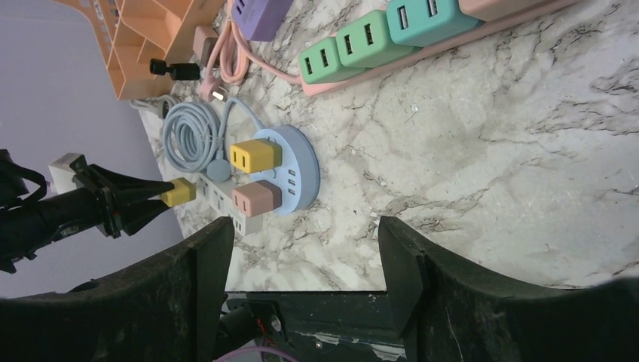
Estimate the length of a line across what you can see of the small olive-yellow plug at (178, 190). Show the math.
Actual size ≈ 5.1 cm
Edges: (161, 196), (194, 186)
Size in the image = √((194 - 161)² + (196 - 186)²) = 34 px
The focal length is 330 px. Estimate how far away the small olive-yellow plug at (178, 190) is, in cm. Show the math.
Depth = focal length · actual size / size in the image = 330 · 5.1 / 34 = 49.5 cm
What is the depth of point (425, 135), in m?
0.275
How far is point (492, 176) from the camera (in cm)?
24.4
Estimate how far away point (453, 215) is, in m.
0.275
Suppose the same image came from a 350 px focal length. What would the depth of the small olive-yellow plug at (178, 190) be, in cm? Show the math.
Depth = focal length · actual size / size in the image = 350 · 5.1 / 34 = 52.5 cm
